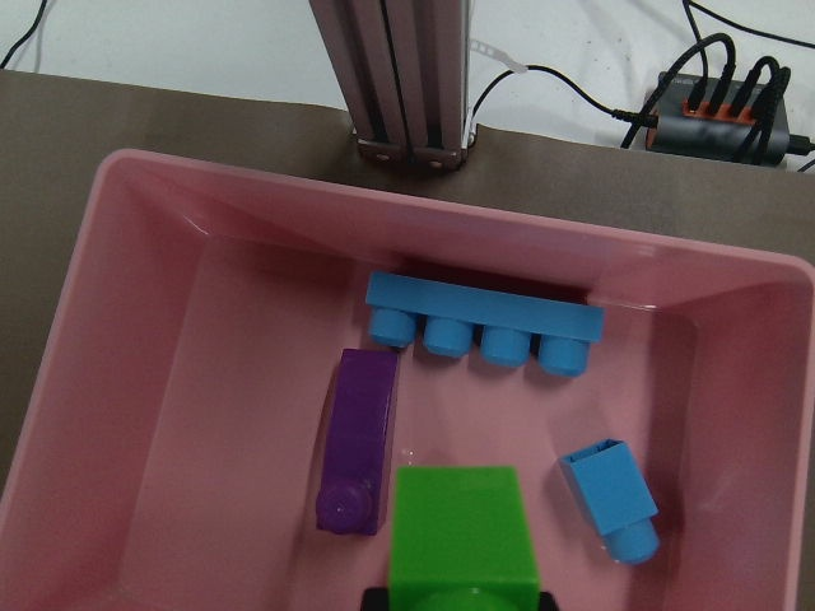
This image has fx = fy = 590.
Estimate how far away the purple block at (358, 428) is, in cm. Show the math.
Physical size: about 9.3 cm
Endpoints: (348, 532), (366, 351)
Size in pixels = sqrt((366 - 348)^2 + (532 - 351)^2) = 182 px
Depth = focal length * physical size / size in pixels = 590 * 9.3 / 182 = 30.1 cm
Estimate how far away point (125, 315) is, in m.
0.31
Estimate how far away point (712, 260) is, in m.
0.25
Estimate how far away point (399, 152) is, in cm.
35.0
